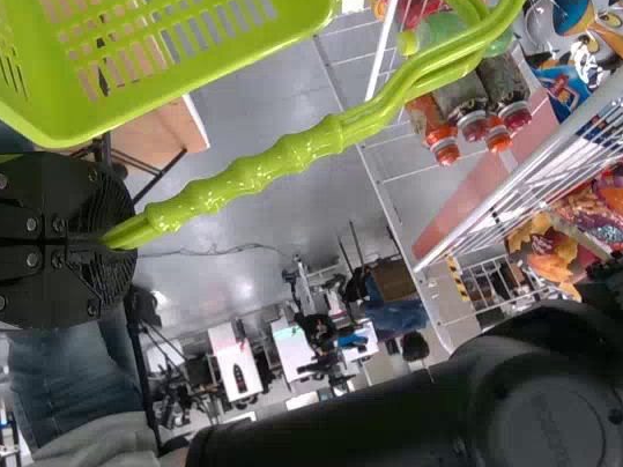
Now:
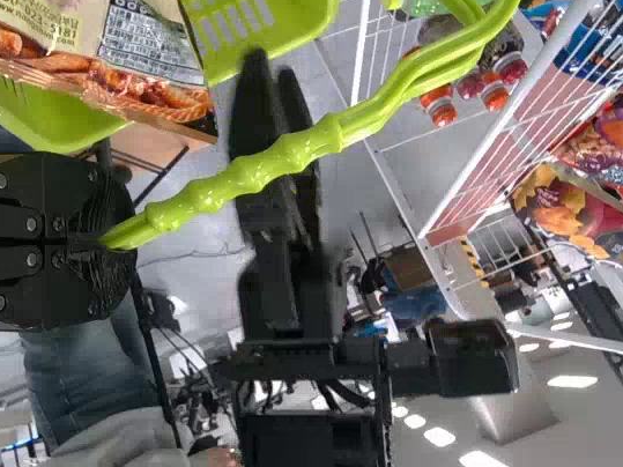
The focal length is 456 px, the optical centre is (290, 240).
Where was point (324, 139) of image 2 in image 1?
moved
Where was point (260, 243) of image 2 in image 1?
moved
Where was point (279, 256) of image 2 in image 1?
moved
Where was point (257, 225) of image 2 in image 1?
moved
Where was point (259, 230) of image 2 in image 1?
moved
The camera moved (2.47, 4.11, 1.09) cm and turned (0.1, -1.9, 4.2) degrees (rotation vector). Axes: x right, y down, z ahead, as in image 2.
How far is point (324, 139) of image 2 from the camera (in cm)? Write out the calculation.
Same point in image 1: it moved, so can't triangulate
Estimated depth: about 15.4 cm
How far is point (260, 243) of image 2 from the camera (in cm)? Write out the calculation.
Same point in image 1: it moved, so can't triangulate
Estimated depth: about 22.1 cm
